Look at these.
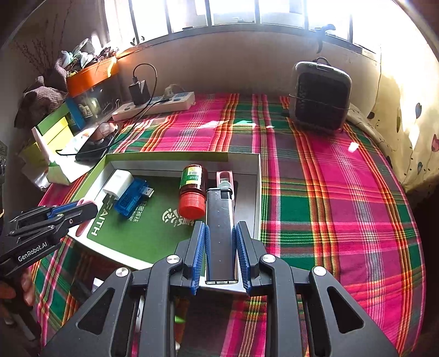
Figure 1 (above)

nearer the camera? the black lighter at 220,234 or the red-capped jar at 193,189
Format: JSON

{"value": "black lighter"}

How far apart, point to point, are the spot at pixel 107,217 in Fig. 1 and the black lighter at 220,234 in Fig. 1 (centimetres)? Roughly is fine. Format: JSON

{"value_cm": 17}

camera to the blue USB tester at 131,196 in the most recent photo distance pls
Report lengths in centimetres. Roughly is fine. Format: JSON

{"value_cm": 19}

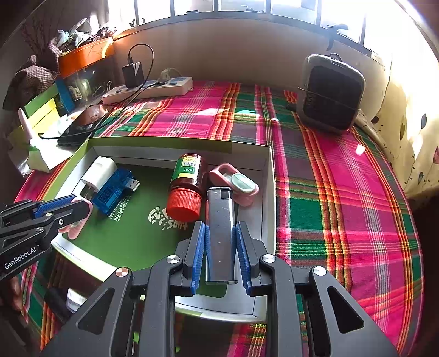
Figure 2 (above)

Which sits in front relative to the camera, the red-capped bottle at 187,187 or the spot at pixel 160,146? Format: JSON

{"value": "red-capped bottle at 187,187"}

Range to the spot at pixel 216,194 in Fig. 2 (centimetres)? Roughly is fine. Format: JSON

{"value_cm": 13}

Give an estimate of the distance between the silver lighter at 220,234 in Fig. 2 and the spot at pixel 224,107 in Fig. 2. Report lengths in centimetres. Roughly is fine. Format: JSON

{"value_cm": 25}

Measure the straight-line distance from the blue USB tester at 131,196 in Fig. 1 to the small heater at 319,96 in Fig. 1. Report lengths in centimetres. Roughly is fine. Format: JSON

{"value_cm": 34}

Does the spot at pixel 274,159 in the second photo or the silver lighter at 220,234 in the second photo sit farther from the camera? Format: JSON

{"value": "spot at pixel 274,159 in the second photo"}

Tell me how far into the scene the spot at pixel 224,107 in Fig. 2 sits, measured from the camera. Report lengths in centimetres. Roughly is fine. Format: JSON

{"value_cm": 29}

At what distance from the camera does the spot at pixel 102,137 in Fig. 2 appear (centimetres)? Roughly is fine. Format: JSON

{"value_cm": 18}

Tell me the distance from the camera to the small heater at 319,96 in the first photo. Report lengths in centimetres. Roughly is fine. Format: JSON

{"value_cm": 23}

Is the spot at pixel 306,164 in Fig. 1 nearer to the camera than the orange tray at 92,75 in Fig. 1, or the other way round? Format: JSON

{"value": "spot at pixel 306,164 in Fig. 1"}

